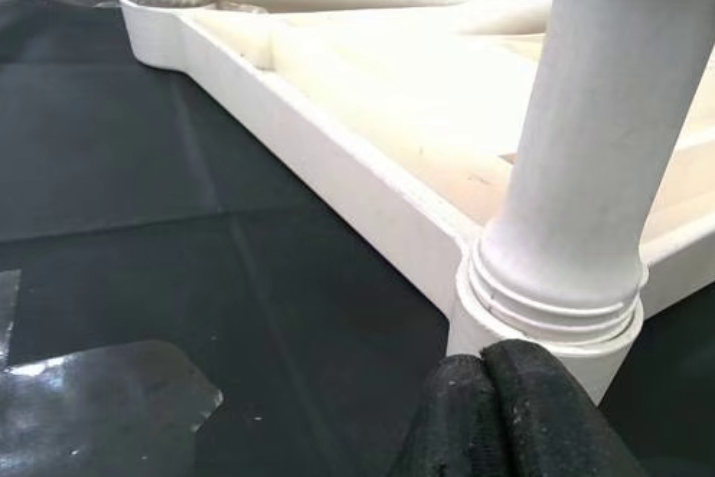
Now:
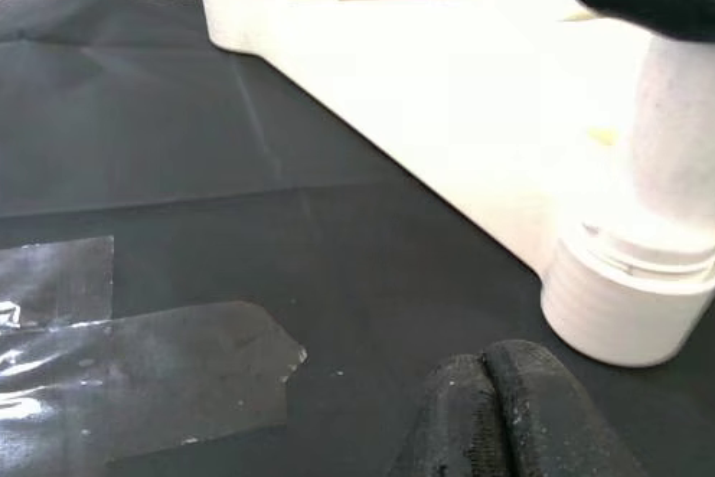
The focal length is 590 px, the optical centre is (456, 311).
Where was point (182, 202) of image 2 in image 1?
[101, 232]
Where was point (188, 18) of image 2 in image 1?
[127, 31]
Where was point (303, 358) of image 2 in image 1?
[219, 403]
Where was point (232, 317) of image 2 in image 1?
[145, 360]
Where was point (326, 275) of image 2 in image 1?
[252, 309]
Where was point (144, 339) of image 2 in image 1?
[43, 388]
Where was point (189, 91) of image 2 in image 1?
[121, 110]
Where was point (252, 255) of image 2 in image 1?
[173, 289]
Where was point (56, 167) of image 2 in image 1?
out of view
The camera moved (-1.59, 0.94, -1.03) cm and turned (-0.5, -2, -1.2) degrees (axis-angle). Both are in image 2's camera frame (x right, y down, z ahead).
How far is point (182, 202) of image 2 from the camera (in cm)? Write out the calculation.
In image 1: (101, 232)
Lens distortion: small
Without the rotation = (101, 232) rotated by (0.5, 2, 1.2) degrees = (130, 221)
Disparity in x = 130 - 182 = -52 px
Pixels from centre = 130 - 456 = -326 px
Depth = (focal length * move right - pixels from centre * move ahead) / disparity = (590 * (-1.59) - (-326) * (-1.03)) / (-52) = (-938.1 - 335.78) / (-52) = -1273.88 / (-52) = 24.5 cm
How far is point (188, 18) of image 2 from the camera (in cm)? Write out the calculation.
In image 1: (127, 31)
Lens distortion: small
Without the rotation = (127, 31) rotated by (0.5, 2, 1.2) degrees = (158, 23)
Disparity in x = 158 - 188 = -30 px
Pixels from centre = 158 - 456 = -298 px
Depth = (focal length * move right - pixels from centre * move ahead) / disparity = (590 * (-1.59) - (-298) * (-1.03)) / (-30) = (-938.1 - 306.94) / (-30) = -1245.04 / (-30) = 41.5 cm
